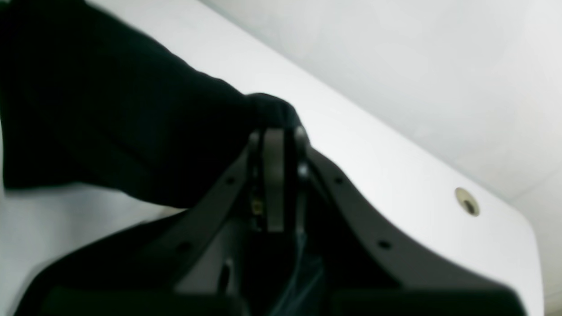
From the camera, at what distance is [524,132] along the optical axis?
510 mm

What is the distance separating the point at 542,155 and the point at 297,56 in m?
0.585

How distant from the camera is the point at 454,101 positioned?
0.520 metres

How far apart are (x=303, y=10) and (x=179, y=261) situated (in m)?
0.556

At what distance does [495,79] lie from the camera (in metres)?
0.469

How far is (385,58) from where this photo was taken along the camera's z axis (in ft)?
1.679

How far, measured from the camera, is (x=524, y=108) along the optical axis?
481mm

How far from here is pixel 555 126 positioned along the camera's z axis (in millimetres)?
481

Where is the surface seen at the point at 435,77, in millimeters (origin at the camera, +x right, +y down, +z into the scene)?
(320, -167, 503)

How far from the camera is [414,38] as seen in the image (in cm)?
47.1

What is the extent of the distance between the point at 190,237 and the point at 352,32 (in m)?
0.544

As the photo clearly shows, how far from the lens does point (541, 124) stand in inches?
19.28

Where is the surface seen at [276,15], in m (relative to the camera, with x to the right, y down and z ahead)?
(-0.010, -0.304, 0.524)

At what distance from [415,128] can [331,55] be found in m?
0.266

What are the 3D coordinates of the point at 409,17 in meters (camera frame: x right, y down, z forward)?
(0.239, -0.261, 0.452)

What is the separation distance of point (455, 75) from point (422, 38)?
0.104 meters

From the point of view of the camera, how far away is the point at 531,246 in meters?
0.553

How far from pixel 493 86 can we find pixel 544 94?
8.6 cm
